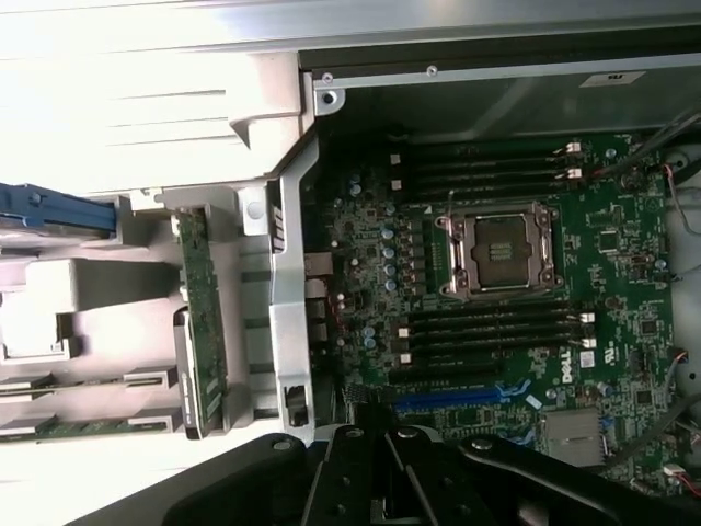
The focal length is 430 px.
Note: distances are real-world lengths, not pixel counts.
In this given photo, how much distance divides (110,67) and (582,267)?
0.44 m

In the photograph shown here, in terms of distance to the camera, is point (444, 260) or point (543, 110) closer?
point (543, 110)

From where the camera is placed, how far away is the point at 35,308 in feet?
0.74

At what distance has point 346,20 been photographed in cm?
36.9

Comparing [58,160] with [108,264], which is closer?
[108,264]

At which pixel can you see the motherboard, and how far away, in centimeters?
(613, 297), 35.6 centimeters

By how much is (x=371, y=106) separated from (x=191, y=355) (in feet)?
0.67

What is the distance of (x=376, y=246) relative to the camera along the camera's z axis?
1.162 ft

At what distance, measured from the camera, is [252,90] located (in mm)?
203

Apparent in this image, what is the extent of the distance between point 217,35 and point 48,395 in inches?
13.40

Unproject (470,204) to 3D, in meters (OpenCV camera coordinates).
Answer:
(0.099, -0.053, 0.354)

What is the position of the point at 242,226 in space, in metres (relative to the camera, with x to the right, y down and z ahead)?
(-0.091, -0.036, 0.370)

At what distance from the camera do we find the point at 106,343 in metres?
0.36

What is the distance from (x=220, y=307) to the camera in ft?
1.17

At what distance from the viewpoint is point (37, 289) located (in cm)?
22.7

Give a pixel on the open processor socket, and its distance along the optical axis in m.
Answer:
[502, 253], 0.352 m

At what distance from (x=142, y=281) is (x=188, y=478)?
0.27m

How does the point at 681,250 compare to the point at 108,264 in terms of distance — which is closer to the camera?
the point at 108,264

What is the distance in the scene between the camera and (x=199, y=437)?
0.30 m
